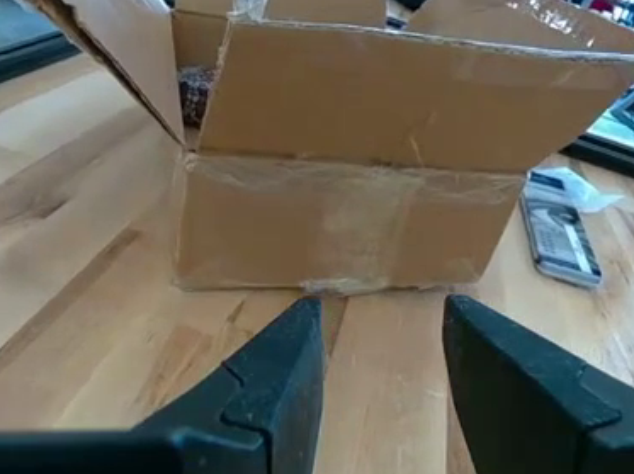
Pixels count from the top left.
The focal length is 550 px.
Measured along the approach axis, the fingertips are short of the box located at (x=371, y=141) by 19 cm.
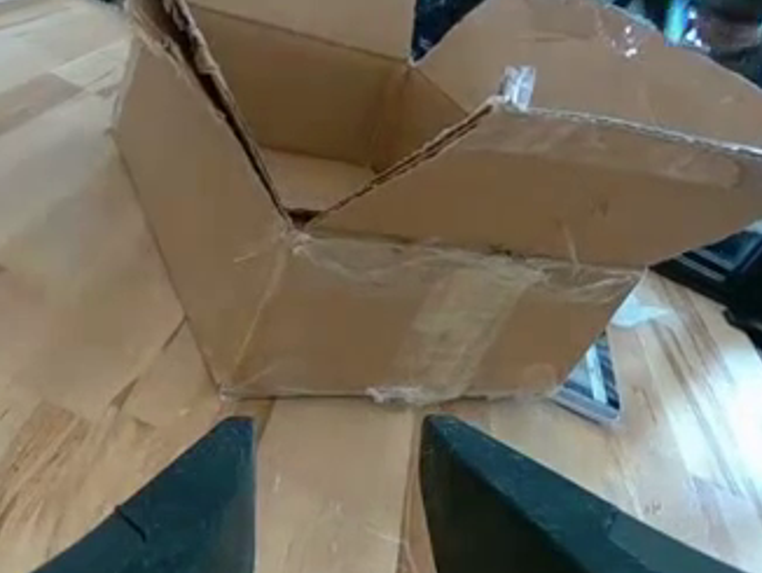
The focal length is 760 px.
Measured along the approach axis, the fingertips are short of the box located at (x=414, y=213) by 18 cm.
